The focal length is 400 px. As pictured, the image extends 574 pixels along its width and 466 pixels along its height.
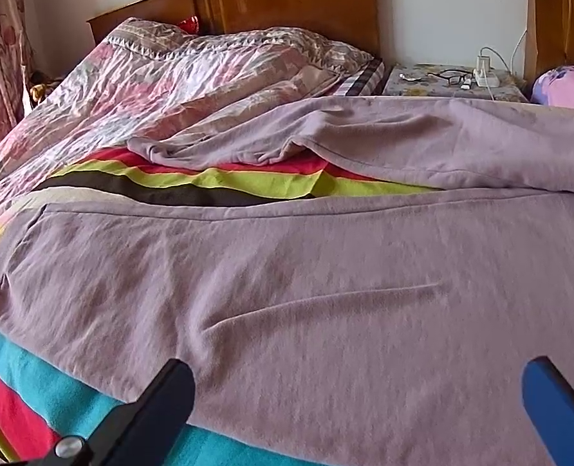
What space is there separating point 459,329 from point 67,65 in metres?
2.565

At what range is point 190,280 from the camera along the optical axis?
0.996 feet

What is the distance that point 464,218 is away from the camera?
0.995 ft

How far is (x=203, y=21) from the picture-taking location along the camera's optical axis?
5.348 ft

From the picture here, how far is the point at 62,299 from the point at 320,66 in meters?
1.280

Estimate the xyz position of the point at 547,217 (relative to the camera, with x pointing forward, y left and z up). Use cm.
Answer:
(28.3, -21.8, 1.5)

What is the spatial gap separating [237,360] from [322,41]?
1476 millimetres

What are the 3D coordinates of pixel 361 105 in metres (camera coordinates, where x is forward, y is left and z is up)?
(0.540, -0.102, 0.183)

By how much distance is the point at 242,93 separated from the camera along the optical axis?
1.130m

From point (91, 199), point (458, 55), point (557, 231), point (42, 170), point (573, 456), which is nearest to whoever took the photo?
point (573, 456)

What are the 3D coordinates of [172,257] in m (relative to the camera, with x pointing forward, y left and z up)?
(0.324, 0.096, -0.019)

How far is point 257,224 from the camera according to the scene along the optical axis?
343 millimetres

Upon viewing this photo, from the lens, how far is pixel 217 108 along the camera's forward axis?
3.497 ft

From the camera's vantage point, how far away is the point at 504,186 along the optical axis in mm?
323

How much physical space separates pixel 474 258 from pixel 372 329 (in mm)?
98

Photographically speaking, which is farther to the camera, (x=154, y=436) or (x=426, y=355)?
(x=426, y=355)

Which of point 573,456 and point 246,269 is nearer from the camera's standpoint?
point 573,456

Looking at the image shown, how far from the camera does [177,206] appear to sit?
0.384m

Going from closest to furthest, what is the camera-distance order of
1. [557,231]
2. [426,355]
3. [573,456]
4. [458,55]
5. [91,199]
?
[573,456] < [426,355] < [557,231] < [91,199] < [458,55]

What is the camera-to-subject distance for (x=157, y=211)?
0.378m

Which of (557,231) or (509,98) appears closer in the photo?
(557,231)

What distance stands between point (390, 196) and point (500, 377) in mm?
190

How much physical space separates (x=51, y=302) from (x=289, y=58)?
1219 millimetres
